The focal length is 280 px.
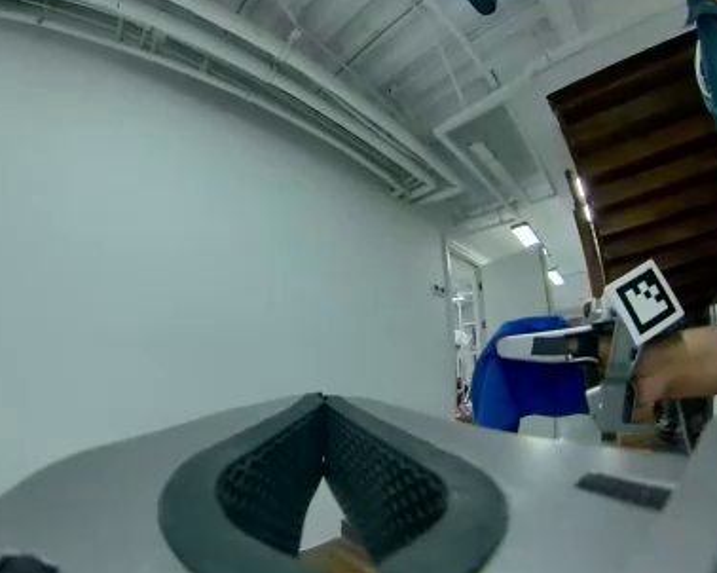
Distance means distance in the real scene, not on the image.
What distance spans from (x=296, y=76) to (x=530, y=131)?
1.685 m

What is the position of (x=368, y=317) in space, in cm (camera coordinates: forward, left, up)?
(186.3, -6.8, -20.3)

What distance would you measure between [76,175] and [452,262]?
3.149m

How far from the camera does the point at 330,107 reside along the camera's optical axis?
1.476 metres

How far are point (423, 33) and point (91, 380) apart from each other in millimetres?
2371

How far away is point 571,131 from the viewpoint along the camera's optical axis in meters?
1.632

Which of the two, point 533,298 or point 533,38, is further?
point 533,298

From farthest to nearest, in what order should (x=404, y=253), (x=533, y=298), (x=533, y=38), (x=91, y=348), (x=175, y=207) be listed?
(x=533, y=298) > (x=404, y=253) > (x=533, y=38) > (x=175, y=207) > (x=91, y=348)

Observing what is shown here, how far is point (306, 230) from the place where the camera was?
5.334 ft

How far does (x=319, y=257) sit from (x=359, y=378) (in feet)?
2.517

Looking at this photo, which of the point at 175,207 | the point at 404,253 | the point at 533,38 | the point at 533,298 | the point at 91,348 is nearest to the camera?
the point at 91,348

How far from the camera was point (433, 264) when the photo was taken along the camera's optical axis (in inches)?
102.12

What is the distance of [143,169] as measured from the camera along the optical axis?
100.7 cm

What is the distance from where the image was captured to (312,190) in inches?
67.28

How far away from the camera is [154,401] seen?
3.048 feet

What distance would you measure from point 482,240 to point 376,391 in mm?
2594

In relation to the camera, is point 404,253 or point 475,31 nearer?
point 475,31

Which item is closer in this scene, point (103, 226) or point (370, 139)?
point (103, 226)

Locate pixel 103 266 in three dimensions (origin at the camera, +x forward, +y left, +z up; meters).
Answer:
(0.862, 0.988, 0.057)

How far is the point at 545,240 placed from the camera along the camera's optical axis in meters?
3.498

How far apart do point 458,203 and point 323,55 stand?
6.589ft

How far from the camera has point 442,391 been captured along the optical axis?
2.331 meters

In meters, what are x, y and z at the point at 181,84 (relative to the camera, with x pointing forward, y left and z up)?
(1.163, 0.954, 1.109)
